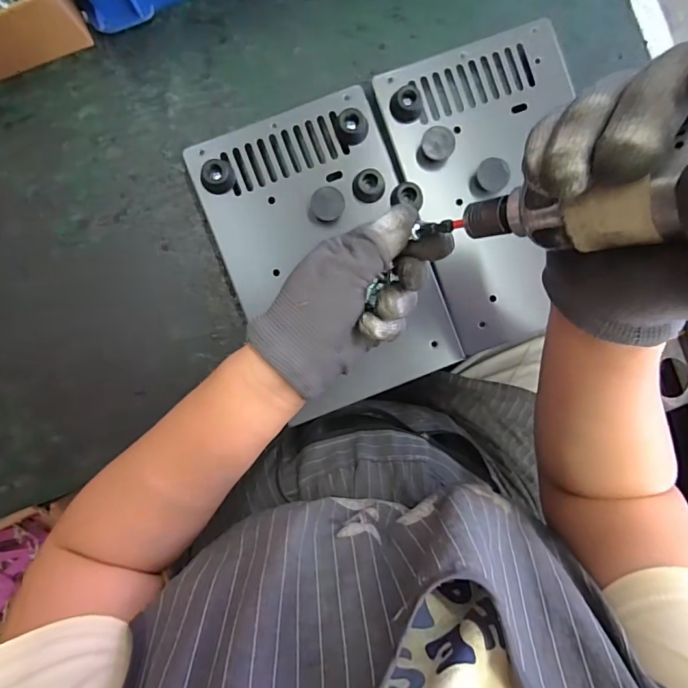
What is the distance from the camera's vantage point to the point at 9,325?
35.2cm

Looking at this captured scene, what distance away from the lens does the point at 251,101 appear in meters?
0.355

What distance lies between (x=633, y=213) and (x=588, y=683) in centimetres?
19.9

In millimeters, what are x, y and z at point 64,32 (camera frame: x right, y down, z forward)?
(-211, -235, 334)

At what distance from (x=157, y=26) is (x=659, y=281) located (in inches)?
15.73

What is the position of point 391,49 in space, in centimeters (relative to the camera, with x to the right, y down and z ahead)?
(3.9, -23.9, 35.9)

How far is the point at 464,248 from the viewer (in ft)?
1.133

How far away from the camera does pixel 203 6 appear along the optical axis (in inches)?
13.93

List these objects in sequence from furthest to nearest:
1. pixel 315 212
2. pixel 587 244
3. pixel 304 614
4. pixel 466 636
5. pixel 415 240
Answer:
pixel 315 212 > pixel 415 240 > pixel 304 614 > pixel 466 636 > pixel 587 244

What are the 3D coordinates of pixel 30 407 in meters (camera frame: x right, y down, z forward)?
(-0.251, 0.051, 0.355)

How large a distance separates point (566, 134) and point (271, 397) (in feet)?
0.648

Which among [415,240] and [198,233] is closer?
[415,240]

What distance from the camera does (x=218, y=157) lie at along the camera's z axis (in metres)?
0.341

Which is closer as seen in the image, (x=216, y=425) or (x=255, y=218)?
(x=216, y=425)

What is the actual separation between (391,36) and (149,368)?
33.3 centimetres

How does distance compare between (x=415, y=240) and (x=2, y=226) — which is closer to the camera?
(x=415, y=240)

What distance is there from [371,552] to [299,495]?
13.6cm

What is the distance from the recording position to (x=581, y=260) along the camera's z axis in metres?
0.194

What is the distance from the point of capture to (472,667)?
0.191 metres

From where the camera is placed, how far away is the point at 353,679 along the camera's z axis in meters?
0.193

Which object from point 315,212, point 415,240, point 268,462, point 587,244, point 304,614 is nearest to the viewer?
point 587,244

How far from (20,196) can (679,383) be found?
0.646m

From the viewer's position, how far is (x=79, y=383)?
0.360 m
